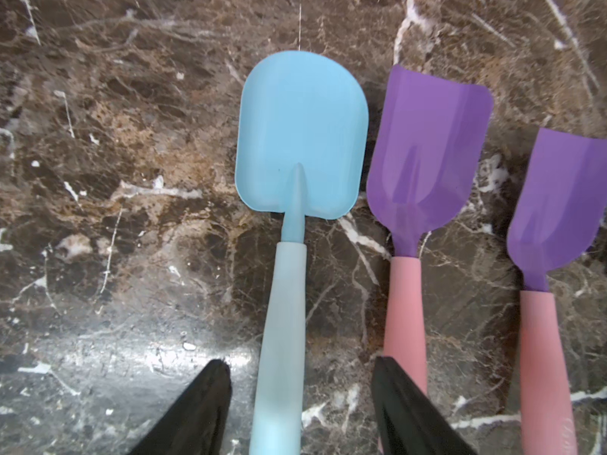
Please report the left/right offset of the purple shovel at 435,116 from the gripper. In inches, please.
3.1 in right

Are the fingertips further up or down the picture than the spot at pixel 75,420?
up

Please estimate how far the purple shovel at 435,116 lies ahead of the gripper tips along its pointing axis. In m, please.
0.100 m

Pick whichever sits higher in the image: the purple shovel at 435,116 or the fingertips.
the purple shovel at 435,116

